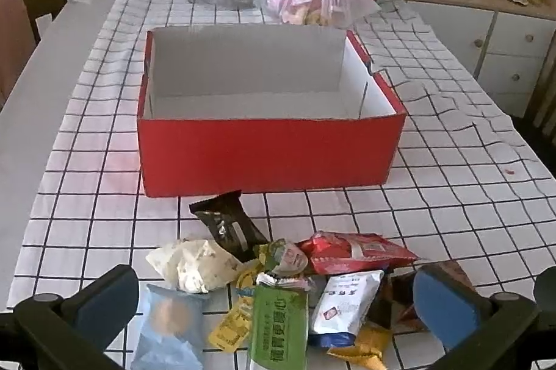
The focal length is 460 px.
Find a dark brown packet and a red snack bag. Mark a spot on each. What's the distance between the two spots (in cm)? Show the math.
Dark brown packet: at (232, 228), depth ~ 43.6 cm
Red snack bag: at (334, 253), depth ~ 36.4 cm
Gap across the image ~ 9.0 cm
Depth gap = 43.6 - 36.4 = 7.2 cm
Straight-line distance = sqrt(gap across the image**2 + depth gap**2) = sqrt(9.0**2 + 7.2**2) = 11.5 cm
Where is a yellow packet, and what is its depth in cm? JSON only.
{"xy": [371, 341], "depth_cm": 36.1}
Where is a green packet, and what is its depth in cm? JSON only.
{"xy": [280, 311], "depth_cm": 36.7}
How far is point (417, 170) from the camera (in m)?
0.57
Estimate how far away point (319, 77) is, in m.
0.67
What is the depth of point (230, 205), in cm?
45.4
